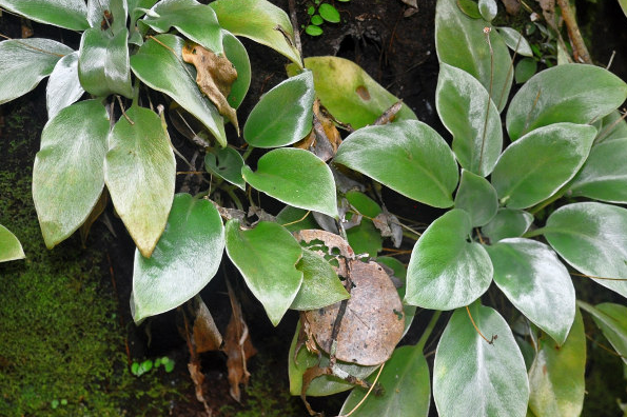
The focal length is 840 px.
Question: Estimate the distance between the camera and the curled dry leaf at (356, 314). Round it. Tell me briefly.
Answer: Looks like 41 cm.

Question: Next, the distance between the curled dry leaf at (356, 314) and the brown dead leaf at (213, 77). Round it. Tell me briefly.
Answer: Close to 14 cm.

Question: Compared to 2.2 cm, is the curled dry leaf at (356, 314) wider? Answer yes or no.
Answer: Yes.

